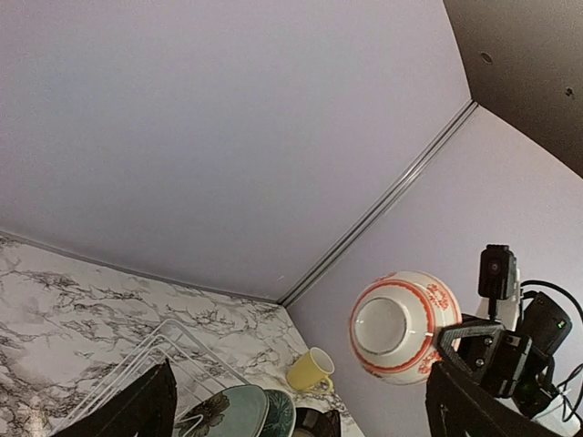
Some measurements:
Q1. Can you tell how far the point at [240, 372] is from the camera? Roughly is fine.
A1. Depth: 61 centimeters.

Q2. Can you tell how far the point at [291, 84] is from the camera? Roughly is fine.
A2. Depth: 54 centimeters.

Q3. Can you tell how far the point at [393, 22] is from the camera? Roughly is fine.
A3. Depth: 54 centimeters.

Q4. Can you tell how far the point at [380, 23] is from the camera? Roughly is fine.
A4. Depth: 53 centimeters.

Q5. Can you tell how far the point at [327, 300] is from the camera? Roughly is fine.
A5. Depth: 97 centimeters.

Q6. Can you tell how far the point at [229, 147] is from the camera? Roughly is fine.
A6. Depth: 57 centimeters.

